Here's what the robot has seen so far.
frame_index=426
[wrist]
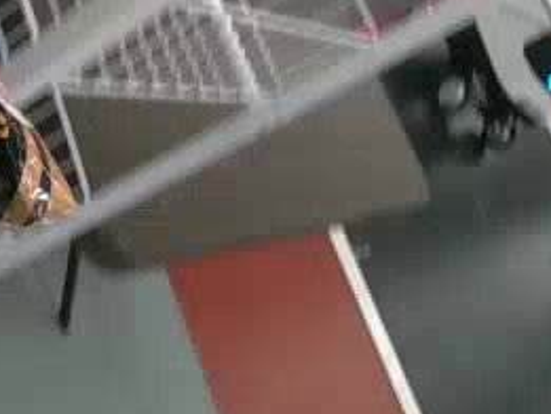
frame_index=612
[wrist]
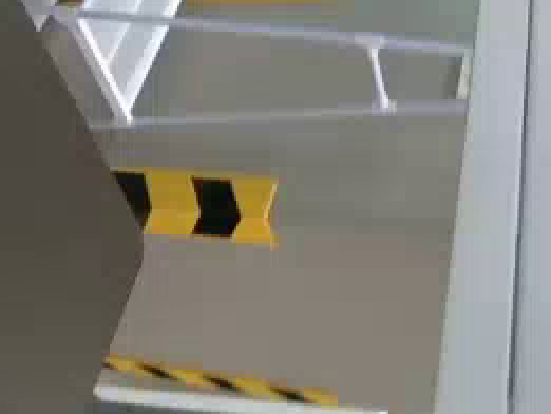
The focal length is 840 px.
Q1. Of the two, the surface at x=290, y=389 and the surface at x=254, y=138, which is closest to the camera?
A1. The surface at x=254, y=138

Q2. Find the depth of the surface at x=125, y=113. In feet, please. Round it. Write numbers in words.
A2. Six feet

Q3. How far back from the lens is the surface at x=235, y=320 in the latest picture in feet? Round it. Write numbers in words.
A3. Six feet

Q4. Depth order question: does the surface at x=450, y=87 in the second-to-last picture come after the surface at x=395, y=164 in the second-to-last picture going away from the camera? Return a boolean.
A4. True

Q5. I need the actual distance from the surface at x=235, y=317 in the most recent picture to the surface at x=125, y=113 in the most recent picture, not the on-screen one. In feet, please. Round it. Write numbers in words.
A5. Two feet

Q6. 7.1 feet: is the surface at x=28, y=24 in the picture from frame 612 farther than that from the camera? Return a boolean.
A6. False

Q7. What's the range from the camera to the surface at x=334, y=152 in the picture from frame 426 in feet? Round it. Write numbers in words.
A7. Four feet

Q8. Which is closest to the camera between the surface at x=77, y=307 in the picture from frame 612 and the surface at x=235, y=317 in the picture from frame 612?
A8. The surface at x=77, y=307 in the picture from frame 612

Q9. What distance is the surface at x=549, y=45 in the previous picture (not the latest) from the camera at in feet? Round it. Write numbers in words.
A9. Twelve feet

